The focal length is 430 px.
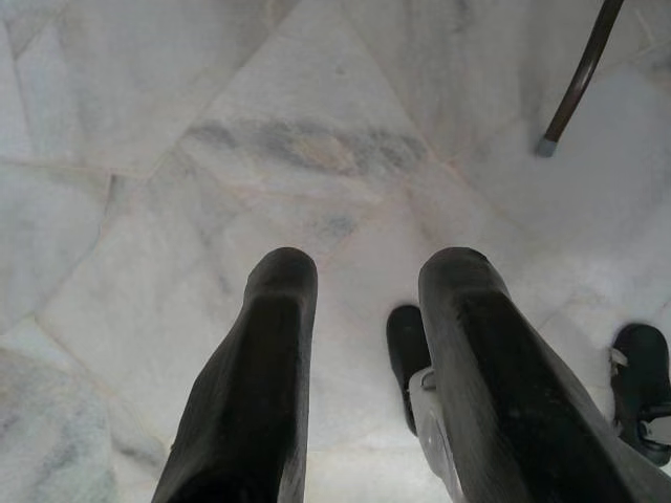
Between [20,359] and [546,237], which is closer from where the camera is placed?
[546,237]

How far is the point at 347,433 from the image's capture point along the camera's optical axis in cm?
62.5

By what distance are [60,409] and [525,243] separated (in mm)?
767

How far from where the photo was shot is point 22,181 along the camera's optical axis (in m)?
0.696

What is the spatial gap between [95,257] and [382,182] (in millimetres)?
471

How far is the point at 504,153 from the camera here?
0.613 metres

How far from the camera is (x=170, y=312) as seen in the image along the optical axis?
2.166 ft

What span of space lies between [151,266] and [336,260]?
29.3cm

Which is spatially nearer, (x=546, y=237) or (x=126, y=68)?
(x=546, y=237)

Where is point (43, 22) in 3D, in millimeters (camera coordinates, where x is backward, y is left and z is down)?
(-707, 496, -384)

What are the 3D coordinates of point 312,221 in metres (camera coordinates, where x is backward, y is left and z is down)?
(-0.640, 0.038, -0.043)

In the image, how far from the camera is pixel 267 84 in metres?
0.653

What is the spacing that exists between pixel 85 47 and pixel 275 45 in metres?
0.324

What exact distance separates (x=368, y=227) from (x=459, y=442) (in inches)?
22.21

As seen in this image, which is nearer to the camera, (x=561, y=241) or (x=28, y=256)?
(x=561, y=241)

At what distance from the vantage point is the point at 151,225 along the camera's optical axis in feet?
2.189

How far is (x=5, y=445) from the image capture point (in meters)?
0.681

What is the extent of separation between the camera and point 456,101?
62.3cm

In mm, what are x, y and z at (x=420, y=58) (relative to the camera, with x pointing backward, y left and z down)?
(-631, -124, -288)

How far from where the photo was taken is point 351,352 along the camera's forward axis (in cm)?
62.9

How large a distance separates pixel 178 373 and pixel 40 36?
2.000 ft
